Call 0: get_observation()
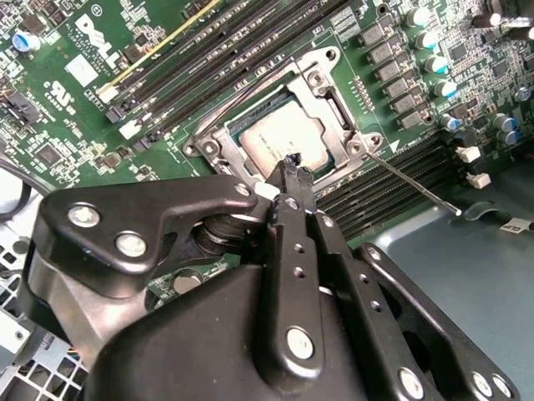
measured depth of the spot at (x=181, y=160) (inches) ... 7.9
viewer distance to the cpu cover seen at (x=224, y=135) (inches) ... 7.3
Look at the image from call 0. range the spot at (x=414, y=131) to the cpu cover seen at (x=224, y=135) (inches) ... 4.4
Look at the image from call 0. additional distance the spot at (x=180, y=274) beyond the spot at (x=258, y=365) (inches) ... 6.9
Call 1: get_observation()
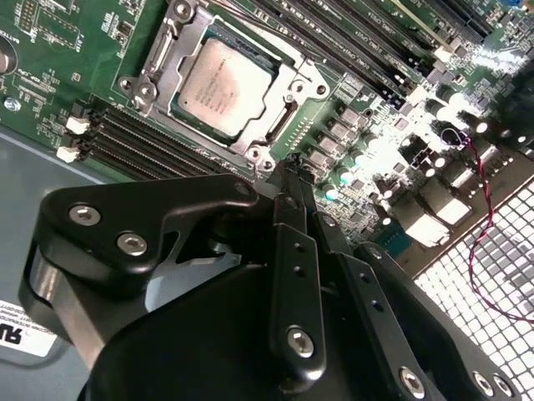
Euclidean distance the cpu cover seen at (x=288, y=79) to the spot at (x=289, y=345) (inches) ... 5.8
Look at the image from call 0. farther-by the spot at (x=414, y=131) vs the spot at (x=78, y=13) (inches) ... 1.3
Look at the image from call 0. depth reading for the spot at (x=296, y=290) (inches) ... 3.1
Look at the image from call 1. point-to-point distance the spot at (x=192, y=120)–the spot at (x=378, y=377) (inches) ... 6.6
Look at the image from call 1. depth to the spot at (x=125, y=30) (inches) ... 6.7
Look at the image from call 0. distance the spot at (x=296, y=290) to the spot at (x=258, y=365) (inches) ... 0.8
